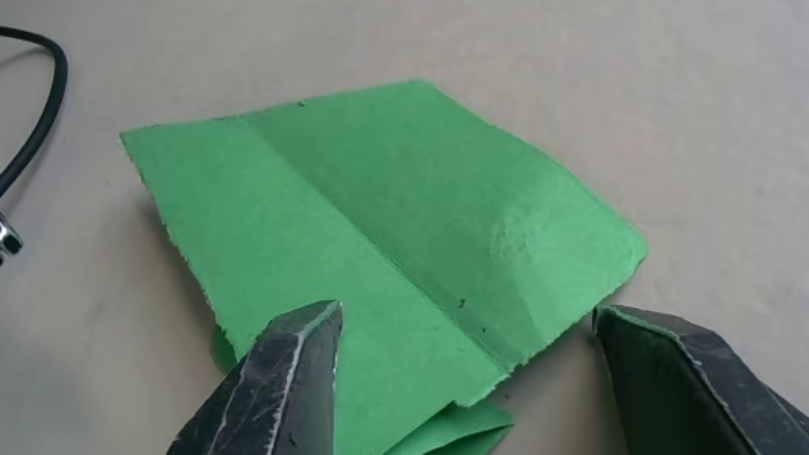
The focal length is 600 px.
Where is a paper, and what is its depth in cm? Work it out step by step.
Position in the image: (380, 200)
Opposite edges: (228, 340), (506, 133)
Size in the image = sqrt((506 - 228)**2 + (340 - 133)**2) = 347 px
True size ~ 7.2 cm
Distance from the camera = focal length * true size / size in the image = 600 * 7.2 / 347 = 12.4 cm
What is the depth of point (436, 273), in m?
0.11
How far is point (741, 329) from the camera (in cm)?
10.1
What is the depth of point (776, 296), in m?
0.10
